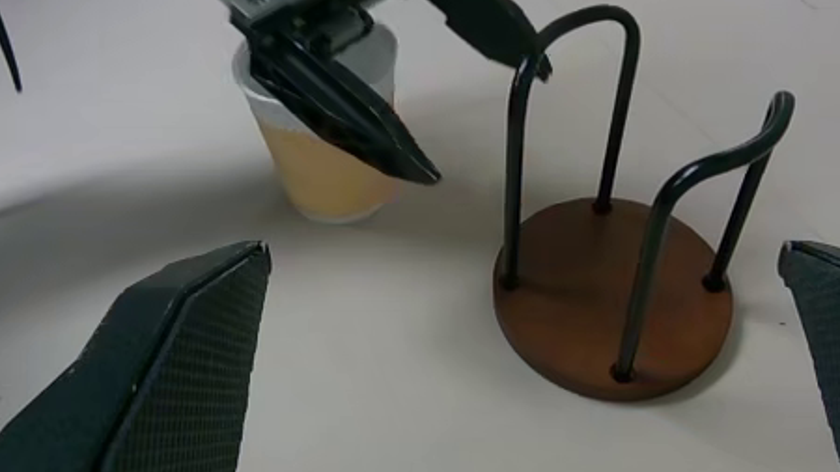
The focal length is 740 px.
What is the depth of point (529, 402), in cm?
29.6
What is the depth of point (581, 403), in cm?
29.5
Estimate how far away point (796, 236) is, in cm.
34.7
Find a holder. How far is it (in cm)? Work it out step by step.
Location: (564, 299)
Edges: (506, 173), (737, 241)
Apparent span = sqrt((737 - 506)^2 + (241 - 173)^2) = 241 px
True span: about 10.0 cm
Distance = focal length * true span / apparent span = 740 * 10.0 / 241 = 30.7 cm
